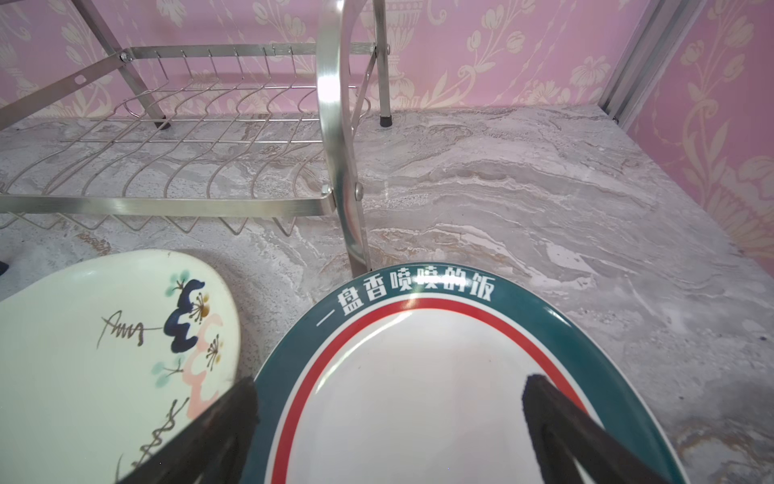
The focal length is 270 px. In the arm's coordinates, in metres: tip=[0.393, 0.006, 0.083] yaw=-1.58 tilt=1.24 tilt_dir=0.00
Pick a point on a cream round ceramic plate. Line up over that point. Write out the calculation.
Cream round ceramic plate: pixel (119, 335)
Where the gripper would land: (392, 436)
Gap right in the image ≈ -0.184 m
Gap up in the image ≈ 0.055 m
Image right, in the arm's axes = (cos(yaw), sin(yaw)) = (cos(-1.58), sin(-1.58)) = (-0.009, -1.000)
Image up, in the arm's axes = (-sin(yaw), cos(yaw)) = (1.000, -0.009)
Move = gap right * image right + gap up * image up = -0.184 * (-0.009, -1.000) + 0.055 * (1.000, -0.009) = (0.057, 0.184) m
Goal = tip + move = (0.393, 0.006) + (0.057, 0.184) = (0.450, 0.190) m
Length of the move = sqrt(0.057^2 + 0.184^2) = 0.193 m
Lined up before the move (within 0.02 m)? 0.193 >= 0.02, so no
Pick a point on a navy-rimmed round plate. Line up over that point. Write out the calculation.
Navy-rimmed round plate: pixel (391, 380)
Where the gripper would land: (392, 436)
Gap right in the image ≈ 0.000 m
Gap up in the image ≈ 0.027 m
Image right, in the arm's axes = (cos(yaw), sin(yaw)) = (cos(-1.58), sin(-1.58)) = (-0.009, -1.000)
Image up, in the arm's axes = (-sin(yaw), cos(yaw)) = (1.000, -0.009)
Move = gap right * image right + gap up * image up = 0.000 * (-0.009, -1.000) + 0.027 * (1.000, -0.009) = (0.027, 0.000) m
Goal = tip + move = (0.393, 0.006) + (0.027, 0.000) = (0.420, 0.006) m
Length of the move = sqrt(0.027^2 + 0.000^2) = 0.027 m
Lined up before the move (within 0.02 m)? 0.027 >= 0.02, so no
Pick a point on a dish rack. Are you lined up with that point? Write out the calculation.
Dish rack: pixel (119, 152)
Where the gripper would land: (392, 436)
Gap right in the image ≈ -0.339 m
Gap up in the image ≈ 0.284 m
Image right, in the arm's axes = (cos(yaw), sin(yaw)) = (cos(-1.58), sin(-1.58)) = (-0.009, -1.000)
Image up, in the arm's axes = (-sin(yaw), cos(yaw)) = (1.000, -0.009)
Move = gap right * image right + gap up * image up = -0.339 * (-0.009, -1.000) + 0.284 * (1.000, -0.009) = (0.287, 0.336) m
Goal = tip + move = (0.393, 0.006) + (0.287, 0.336) = (0.680, 0.342) m
Length of the move = sqrt(0.287^2 + 0.336^2) = 0.442 m
Lined up (within 0.02 m)? 0.442 >= 0.02, so no
